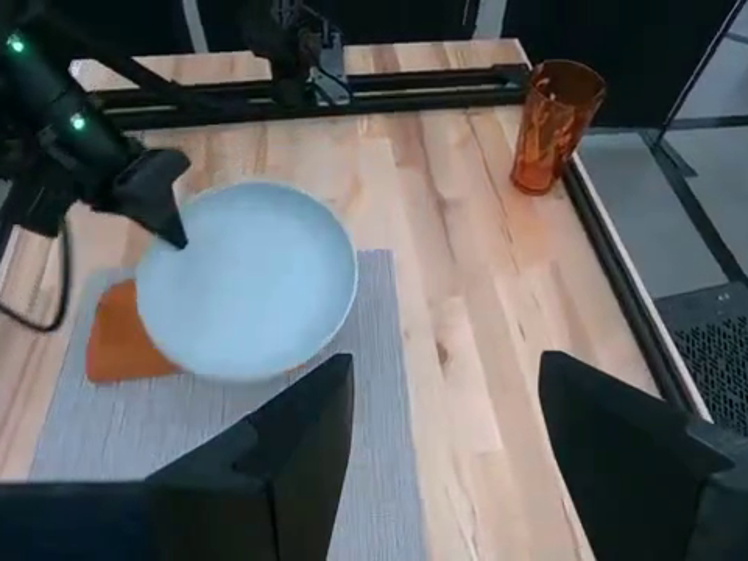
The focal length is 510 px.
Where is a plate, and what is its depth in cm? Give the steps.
Location: (246, 295)
Endpoints: (171, 359), (324, 206)
Apparent size = sqrt((324 - 171)^2 + (359 - 206)^2) = 216 px
Actual size ≈ 19.2 cm
Distance = focal length * actual size / apparent size = 510 * 19.2 / 216 = 45.3 cm
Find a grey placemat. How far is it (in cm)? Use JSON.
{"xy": [122, 427], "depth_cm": 48.9}
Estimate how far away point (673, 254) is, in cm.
172.1
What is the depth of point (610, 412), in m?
0.076
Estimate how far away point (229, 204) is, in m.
0.487
